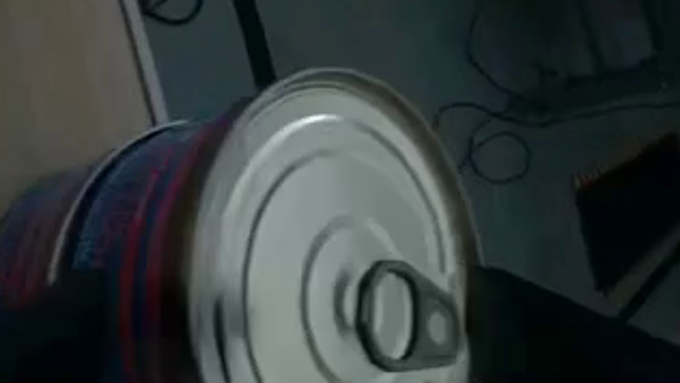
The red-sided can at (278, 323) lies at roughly 0.1 meters from the camera.
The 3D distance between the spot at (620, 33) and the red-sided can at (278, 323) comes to 2.8 meters.
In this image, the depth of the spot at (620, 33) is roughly 2.6 meters.
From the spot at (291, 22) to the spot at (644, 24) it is 1.5 meters.
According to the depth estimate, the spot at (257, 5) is 1.5 meters from the camera.
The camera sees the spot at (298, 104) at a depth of 0.1 meters.
